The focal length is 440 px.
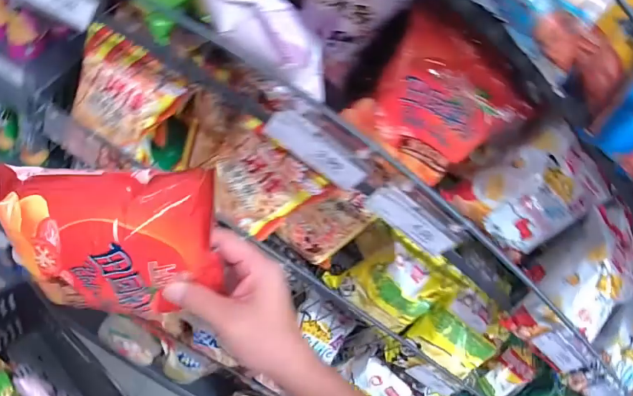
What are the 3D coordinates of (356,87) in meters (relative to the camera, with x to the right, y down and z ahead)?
(0.047, -0.124, 0.488)

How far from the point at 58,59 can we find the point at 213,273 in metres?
0.515

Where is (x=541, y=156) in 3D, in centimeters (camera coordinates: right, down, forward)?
(28.4, -6.0, 50.1)

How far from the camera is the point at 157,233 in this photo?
0.272 meters

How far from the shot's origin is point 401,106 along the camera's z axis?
0.466m

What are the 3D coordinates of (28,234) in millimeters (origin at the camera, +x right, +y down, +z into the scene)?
(-200, 21, 262)

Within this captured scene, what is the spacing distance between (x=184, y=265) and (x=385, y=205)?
0.712 feet

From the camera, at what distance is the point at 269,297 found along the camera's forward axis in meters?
0.346

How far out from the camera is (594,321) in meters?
0.499

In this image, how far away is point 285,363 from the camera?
33.9cm

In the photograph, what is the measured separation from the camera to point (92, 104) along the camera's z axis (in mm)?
534

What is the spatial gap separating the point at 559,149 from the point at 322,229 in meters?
0.374

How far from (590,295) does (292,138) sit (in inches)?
16.55

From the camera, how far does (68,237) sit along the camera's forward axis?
26.4 cm

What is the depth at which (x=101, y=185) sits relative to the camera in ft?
0.904

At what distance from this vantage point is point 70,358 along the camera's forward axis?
3.774 feet

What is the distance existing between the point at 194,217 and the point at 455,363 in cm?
59.4
